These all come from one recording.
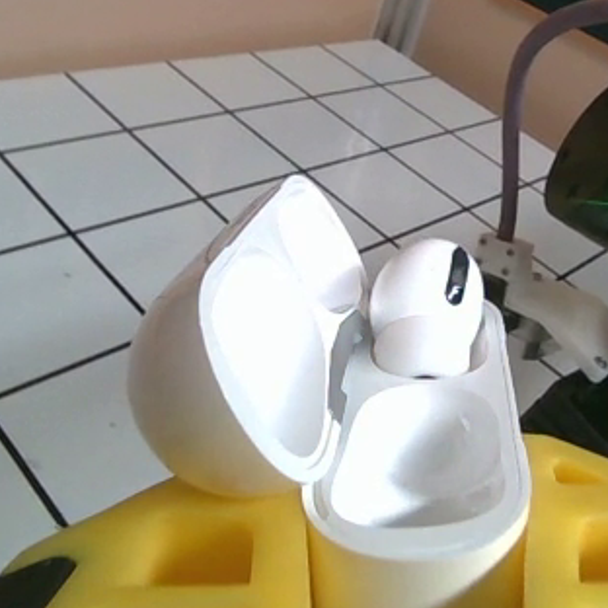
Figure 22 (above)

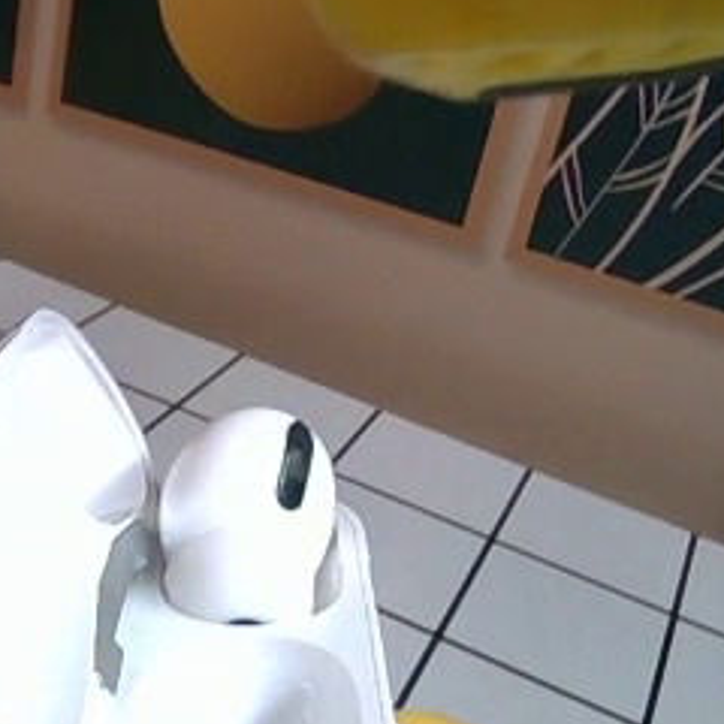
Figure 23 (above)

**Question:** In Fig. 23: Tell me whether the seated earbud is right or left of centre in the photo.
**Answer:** Left.

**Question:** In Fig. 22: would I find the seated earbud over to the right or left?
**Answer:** Right.

